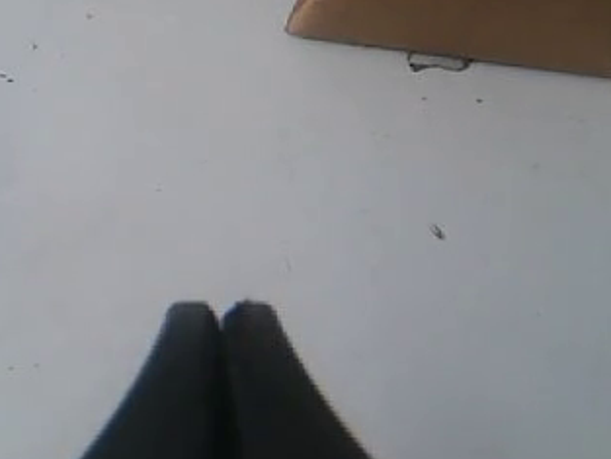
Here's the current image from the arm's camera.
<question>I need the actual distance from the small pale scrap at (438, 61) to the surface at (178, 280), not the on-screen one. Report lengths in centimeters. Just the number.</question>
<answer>10.7</answer>
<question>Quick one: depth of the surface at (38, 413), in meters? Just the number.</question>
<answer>0.238</answer>
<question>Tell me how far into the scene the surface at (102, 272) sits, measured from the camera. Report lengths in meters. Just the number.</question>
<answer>0.260</answer>
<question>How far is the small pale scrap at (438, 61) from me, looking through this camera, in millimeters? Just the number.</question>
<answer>297</answer>
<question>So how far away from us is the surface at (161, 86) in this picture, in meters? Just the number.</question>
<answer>0.298</answer>
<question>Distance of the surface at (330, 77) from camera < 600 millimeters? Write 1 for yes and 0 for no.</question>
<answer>1</answer>
